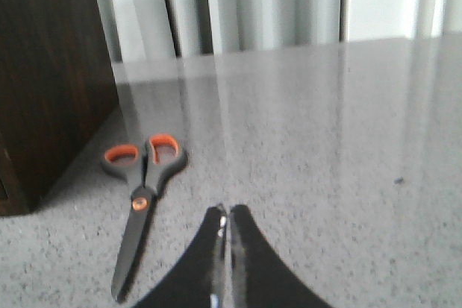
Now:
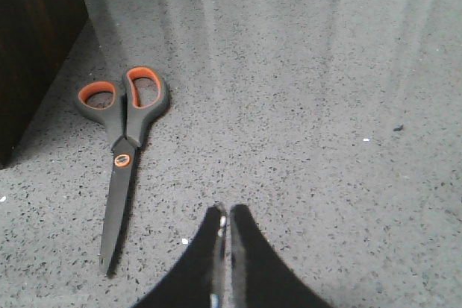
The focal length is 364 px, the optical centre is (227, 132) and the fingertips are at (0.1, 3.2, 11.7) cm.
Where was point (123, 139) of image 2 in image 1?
[142, 188]
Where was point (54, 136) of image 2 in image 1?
[79, 188]
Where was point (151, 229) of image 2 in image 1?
[162, 263]
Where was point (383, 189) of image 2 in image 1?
[387, 229]
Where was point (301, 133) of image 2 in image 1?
[307, 185]
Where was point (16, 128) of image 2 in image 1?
[46, 180]
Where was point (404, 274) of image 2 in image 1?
[413, 300]
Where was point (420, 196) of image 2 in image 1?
[424, 234]
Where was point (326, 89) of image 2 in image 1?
[329, 151]
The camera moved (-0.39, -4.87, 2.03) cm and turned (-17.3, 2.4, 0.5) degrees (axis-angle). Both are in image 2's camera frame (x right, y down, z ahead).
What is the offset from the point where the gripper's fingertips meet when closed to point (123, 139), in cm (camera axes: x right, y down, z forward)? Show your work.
Same point in image 1: (142, 188)
Lens distortion: small
Without the rotation = (142, 188) rotated by (17.3, -2.4, -0.5) degrees = (126, 78)
Parallax in y = 78 - 139 = -61 px
Pixels from centre = 78 - 132 = -54 px
Depth = (focal length * move down - pixels from centre * move ahead) / parallax = (364 * (-4.87) - (-54) * 2.03) / (-61) = (-1772.68 - (-109.62)) / (-61) = -1663.06 / (-61) = 27.3 cm
Right of the camera = (x - centre x) * depth / focal length = (123 - 227) * 27.3 / 364 = -7.8 cm
Down from the camera = (y - centre y) * depth / focal length = (139 - 132) * 27.3 / 364 = 0.5 cm
Offset = (right, down, depth) - fingertips = (-7.8, 0.5, 27.3) - (0.1, 3.2, 11.7) = (-7.9, -2.7, 15.6) cm
If I closed now, would that point be between the fingertips? no
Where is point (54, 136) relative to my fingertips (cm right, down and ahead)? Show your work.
Same point in image 1: (79, 188)
Lens distortion: small
Without the rotation = (79, 188) rotated by (17.3, -2.4, -0.5) degrees = (61, 79)
Parallax in y = 79 - 136 = -57 px
Pixels from centre = 79 - 132 = -53 px
Depth = (focal length * move down - pixels from centre * move ahead) / parallax = (364 * (-4.87) - (-53) * 2.03) / (-57) = (-1772.68 - (-107.59)) / (-57) = -1665.09 / (-57) = 29.2 cm
Right of the camera = (x - centre x) * depth / focal length = (54 - 227) * 29.2 / 364 = -13.9 cm
Down from the camera = (y - centre y) * depth / focal length = (136 - 132) * 29.2 / 364 = 0.3 cm
Offset = (right, down, depth) - fingertips = (-13.9, 0.3, 29.2) - (0.1, 3.2, 11.7) = (-14.0, -2.9, 17.5) cm
If I closed now, would that point be between the fingertips? no
